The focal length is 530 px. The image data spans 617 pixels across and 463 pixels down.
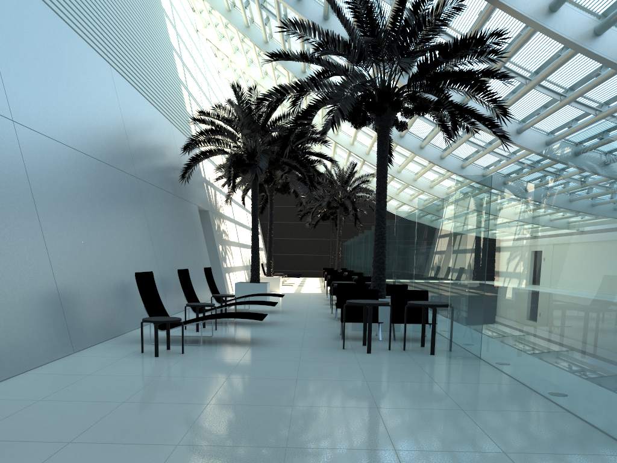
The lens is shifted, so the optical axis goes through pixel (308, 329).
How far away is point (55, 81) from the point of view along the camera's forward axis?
879 centimetres

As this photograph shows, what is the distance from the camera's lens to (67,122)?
8.95m

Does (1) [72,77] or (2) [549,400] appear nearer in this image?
(2) [549,400]

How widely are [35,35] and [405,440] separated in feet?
28.4

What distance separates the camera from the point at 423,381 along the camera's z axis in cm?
622

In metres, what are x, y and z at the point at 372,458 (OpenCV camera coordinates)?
(0.46, 0.93, 3.78)

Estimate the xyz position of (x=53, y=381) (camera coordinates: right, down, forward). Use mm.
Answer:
(-2851, 587, 5869)

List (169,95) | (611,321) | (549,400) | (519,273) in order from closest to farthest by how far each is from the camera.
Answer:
(611,321) → (549,400) → (519,273) → (169,95)

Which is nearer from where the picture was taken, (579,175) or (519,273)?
(579,175)

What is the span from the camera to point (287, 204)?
133 feet

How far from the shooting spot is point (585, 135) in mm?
4863

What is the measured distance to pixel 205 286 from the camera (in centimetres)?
1704

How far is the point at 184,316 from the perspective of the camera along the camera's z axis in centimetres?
1250

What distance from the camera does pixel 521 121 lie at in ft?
52.2

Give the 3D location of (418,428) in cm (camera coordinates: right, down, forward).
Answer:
(94, 85, 449)

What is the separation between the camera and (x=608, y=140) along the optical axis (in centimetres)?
448

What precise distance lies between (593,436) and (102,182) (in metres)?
9.21

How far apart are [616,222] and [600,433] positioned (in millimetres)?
1765

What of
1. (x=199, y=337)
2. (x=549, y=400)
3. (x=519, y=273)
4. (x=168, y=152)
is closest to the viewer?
(x=549, y=400)

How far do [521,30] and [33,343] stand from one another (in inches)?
458

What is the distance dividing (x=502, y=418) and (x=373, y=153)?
25.1 m

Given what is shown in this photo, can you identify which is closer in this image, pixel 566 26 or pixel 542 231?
pixel 542 231

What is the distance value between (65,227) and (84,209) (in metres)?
0.96
